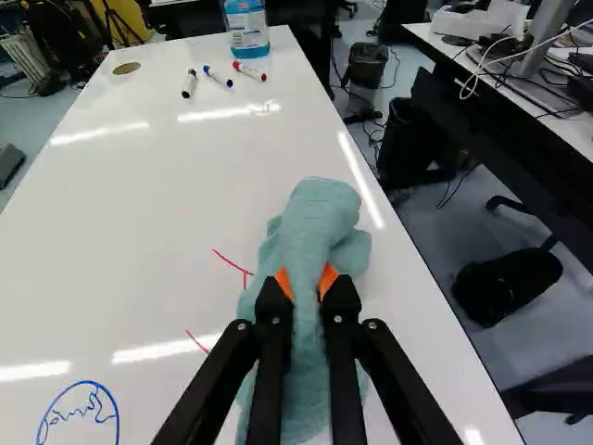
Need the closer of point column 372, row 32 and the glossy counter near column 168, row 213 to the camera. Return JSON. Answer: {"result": "glossy counter near column 168, row 213"}
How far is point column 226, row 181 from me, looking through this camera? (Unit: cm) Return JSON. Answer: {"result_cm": 35.5}
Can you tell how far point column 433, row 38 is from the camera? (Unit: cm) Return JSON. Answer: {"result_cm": 66.9}
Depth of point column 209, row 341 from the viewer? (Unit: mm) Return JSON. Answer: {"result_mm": 228}
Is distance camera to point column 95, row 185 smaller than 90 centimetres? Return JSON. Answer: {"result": true}
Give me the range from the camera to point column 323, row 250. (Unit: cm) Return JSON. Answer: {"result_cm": 17.7}
